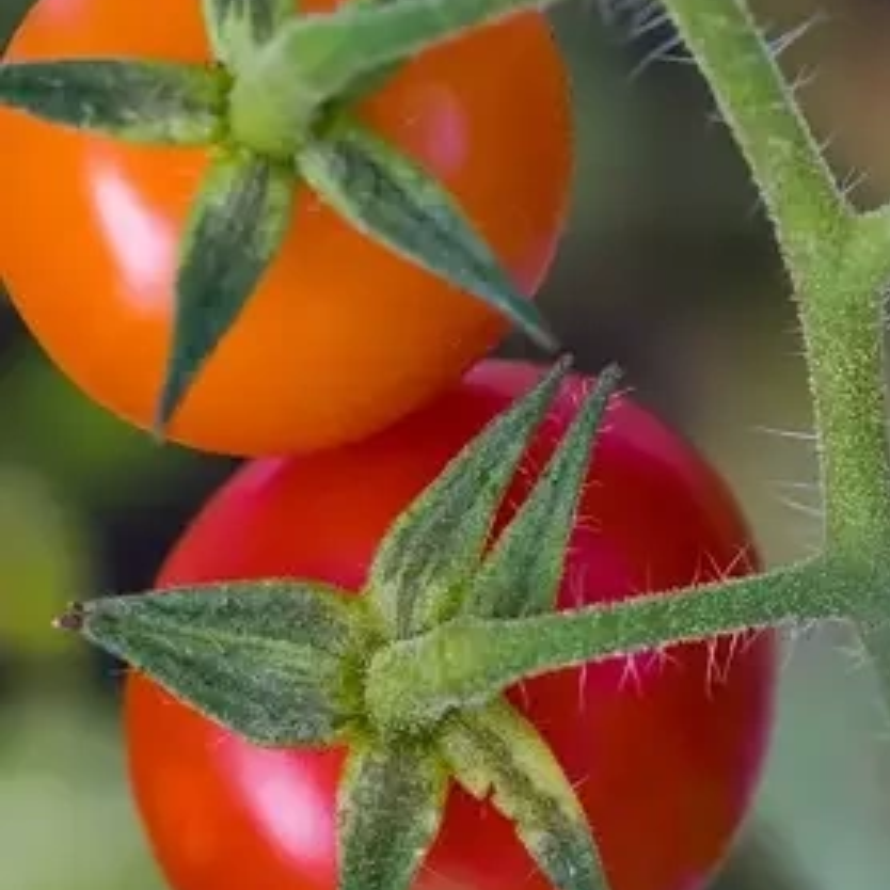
d(the green leaf at (372, 869), the cherry tomato at (587, 715)) (inches) ... 0.6
the green calyx at (404, 728) observed depth (inches) ... 7.4
the cherry tomato at (587, 715) observed depth (inches) ... 7.7
